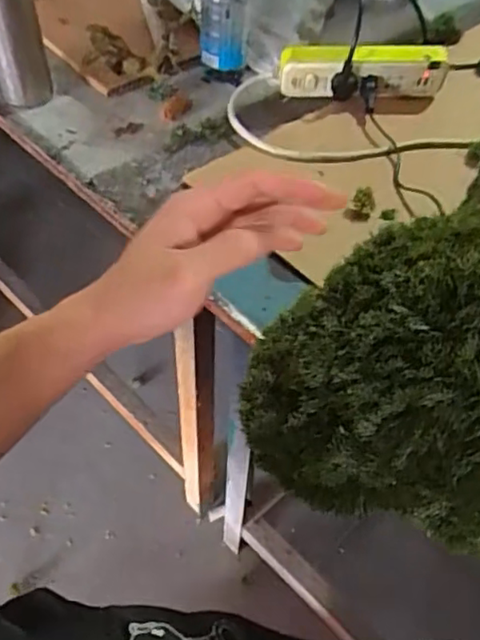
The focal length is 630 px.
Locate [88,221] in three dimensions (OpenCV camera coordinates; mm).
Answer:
(-416, -265, 1771)

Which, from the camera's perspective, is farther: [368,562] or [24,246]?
[24,246]

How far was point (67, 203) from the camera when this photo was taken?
178.1 centimetres

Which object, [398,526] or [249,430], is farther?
[398,526]

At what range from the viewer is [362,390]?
0.400 metres

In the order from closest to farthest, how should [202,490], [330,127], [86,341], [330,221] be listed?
1. [86,341]
2. [330,221]
3. [330,127]
4. [202,490]

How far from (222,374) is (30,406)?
621 millimetres

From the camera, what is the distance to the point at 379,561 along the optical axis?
115.4 cm

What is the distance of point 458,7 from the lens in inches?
39.75

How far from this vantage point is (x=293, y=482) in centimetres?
44.5

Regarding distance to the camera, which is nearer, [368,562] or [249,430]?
[249,430]

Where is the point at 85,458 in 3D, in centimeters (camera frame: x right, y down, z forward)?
(-33.1, 29.9, 133.5)

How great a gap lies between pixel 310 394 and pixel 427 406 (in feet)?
0.293

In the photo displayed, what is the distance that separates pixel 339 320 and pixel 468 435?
0.112 m

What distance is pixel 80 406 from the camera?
1.360 meters

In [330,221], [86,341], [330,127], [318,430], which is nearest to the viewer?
[86,341]

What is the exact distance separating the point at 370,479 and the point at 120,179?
1.528 ft

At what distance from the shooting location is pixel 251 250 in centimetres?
36.7

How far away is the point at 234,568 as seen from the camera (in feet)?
3.789

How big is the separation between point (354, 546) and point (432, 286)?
0.903 m

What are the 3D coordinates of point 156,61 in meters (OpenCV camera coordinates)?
(-0.103, -0.316, 0.810)

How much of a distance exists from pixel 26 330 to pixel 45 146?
1.417ft

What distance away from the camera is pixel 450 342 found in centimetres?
37.1
